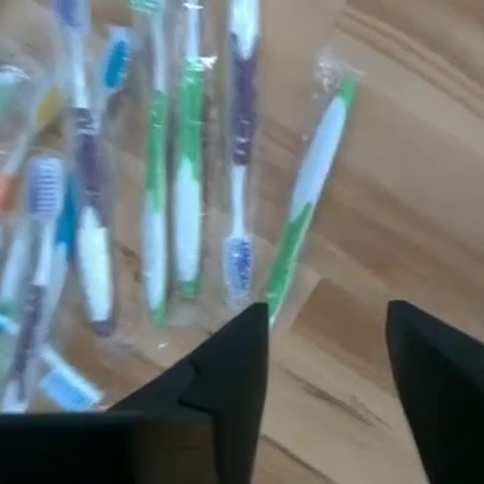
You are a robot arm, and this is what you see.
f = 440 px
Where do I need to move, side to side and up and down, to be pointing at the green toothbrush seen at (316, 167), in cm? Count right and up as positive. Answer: [+0.0, +1.6]
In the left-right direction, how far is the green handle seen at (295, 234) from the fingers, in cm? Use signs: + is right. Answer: -1.0
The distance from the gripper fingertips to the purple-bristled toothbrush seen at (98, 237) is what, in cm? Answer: 16.1
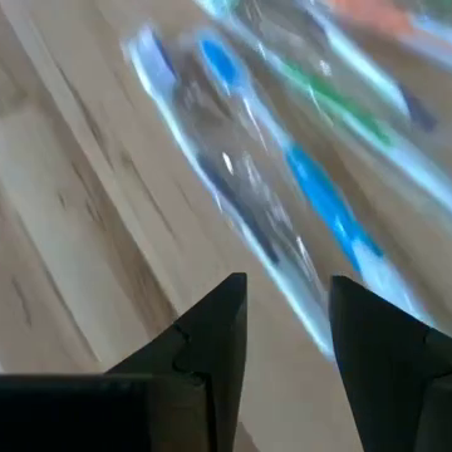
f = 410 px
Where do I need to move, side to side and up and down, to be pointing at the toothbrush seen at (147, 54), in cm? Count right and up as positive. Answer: [-6.4, +6.8]
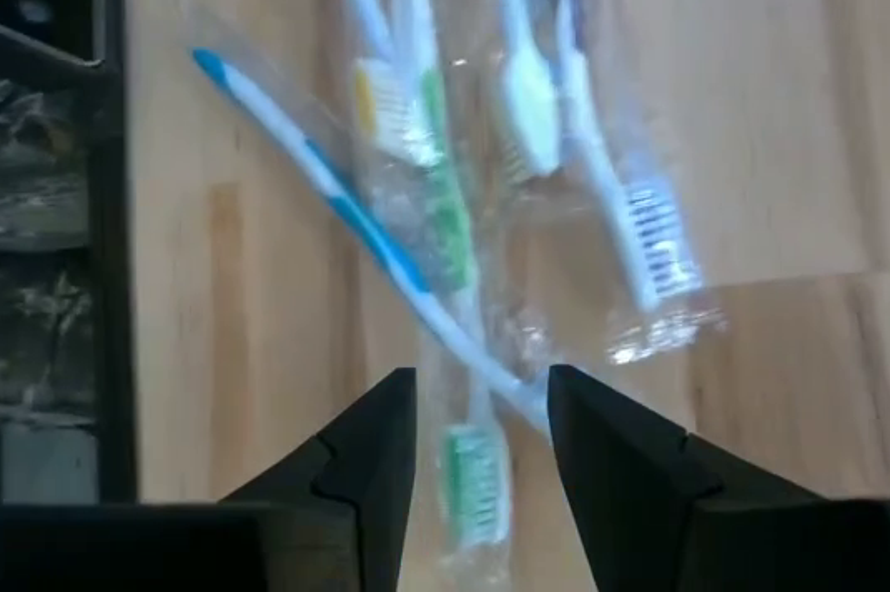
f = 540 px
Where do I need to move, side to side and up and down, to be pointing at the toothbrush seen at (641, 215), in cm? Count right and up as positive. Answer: [+3.6, +2.9]
